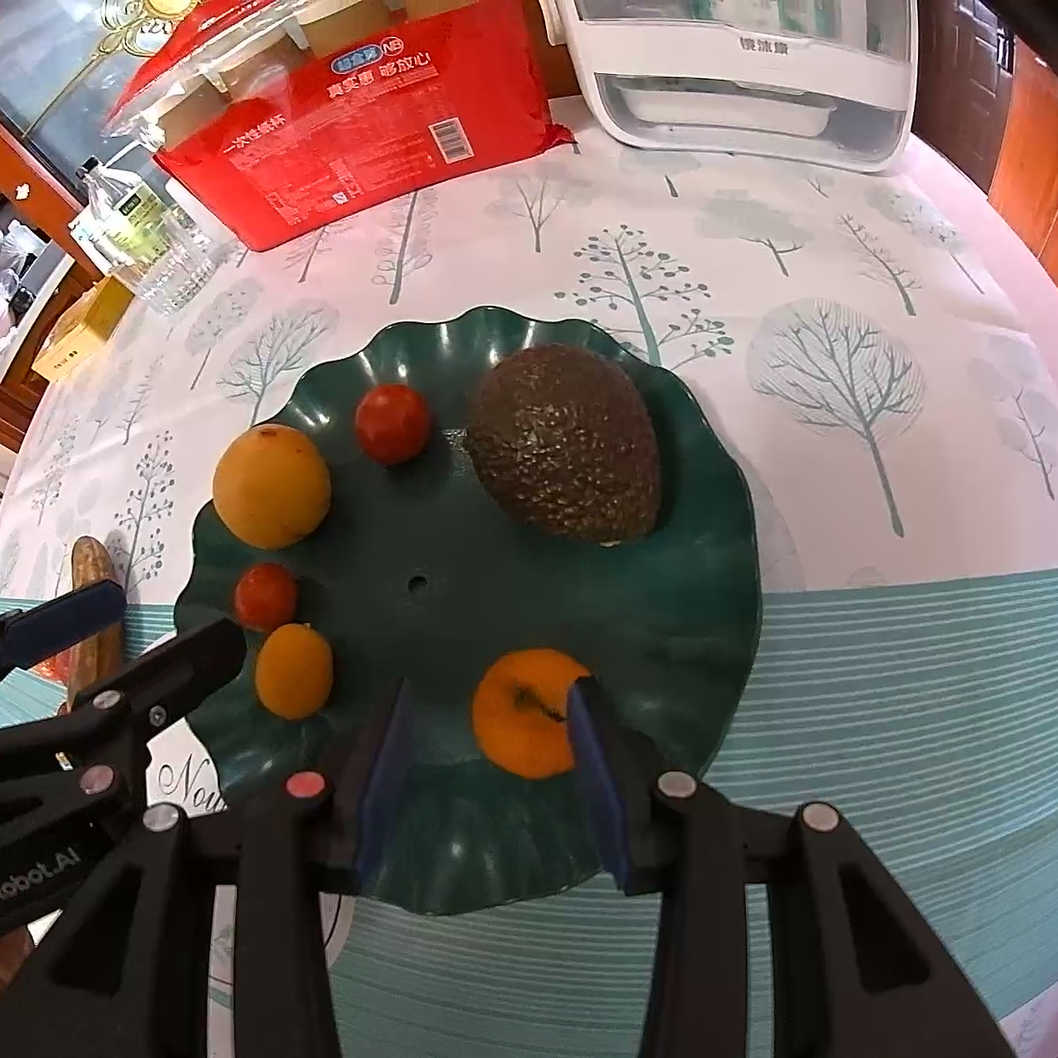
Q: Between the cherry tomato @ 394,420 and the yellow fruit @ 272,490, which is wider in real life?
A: the yellow fruit
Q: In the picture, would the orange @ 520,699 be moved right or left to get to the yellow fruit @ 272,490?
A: left
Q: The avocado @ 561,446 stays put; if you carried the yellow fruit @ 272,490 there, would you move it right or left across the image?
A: right
